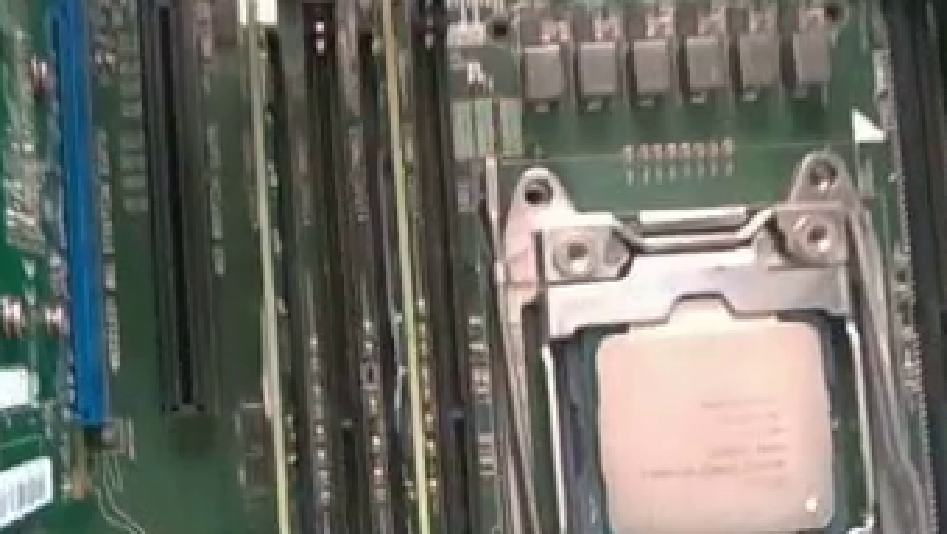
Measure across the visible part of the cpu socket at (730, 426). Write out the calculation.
Actual span: about 7.7 cm
Edges: (501, 450), (904, 408)
Span in pixels = sqrt((904 - 501)^2 + (450 - 408)^2) = 405 px
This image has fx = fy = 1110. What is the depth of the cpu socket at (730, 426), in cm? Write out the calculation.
Depth = focal length * actual span / span in pixels = 1110 * 7.7 / 405 = 21.1 cm
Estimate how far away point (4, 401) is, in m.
0.16
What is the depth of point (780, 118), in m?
0.22
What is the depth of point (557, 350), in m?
0.21
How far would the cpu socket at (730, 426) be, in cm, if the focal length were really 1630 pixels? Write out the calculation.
Depth = focal length * actual span / span in pixels = 1630 * 7.7 / 405 = 31.0 cm
